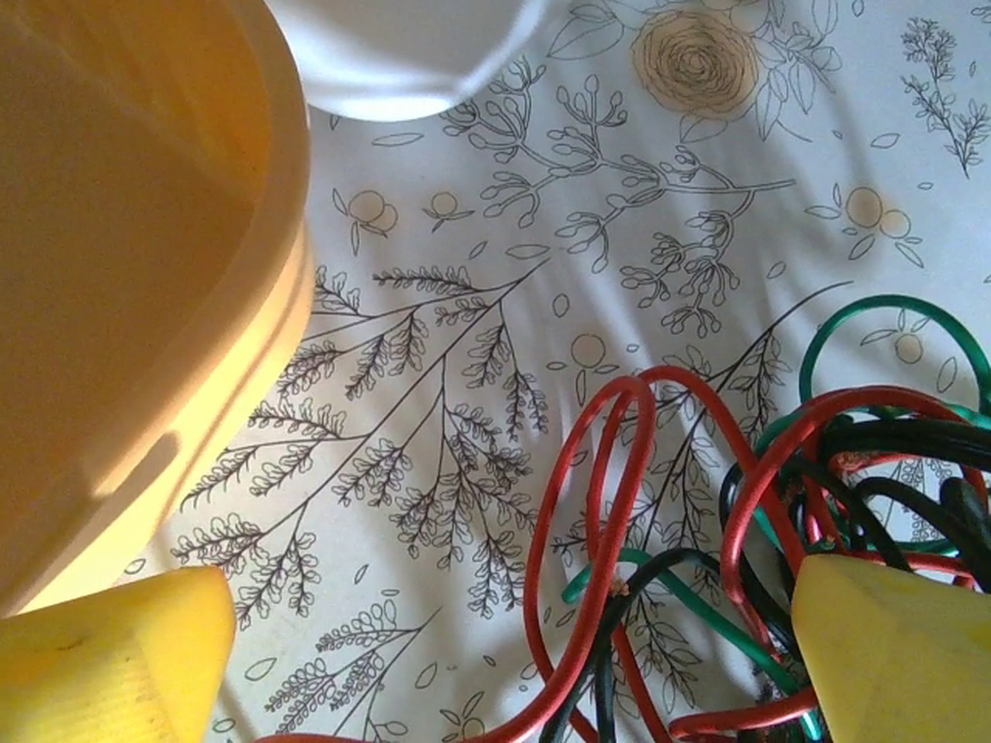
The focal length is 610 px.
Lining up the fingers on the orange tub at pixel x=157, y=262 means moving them 9 cm left and 3 cm up.
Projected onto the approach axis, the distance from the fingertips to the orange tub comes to 7 cm.
